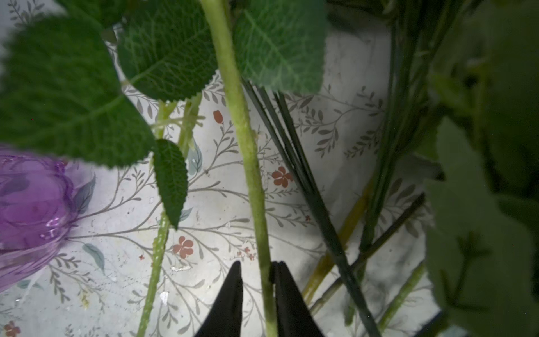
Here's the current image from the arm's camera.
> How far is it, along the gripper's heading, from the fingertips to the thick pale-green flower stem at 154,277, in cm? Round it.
3 centimeters in the pointing direction.
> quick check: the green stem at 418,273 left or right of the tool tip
The green stem at 418,273? right.
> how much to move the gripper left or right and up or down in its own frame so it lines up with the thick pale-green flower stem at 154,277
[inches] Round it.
Move 3 inches to the left and 2 inches down.
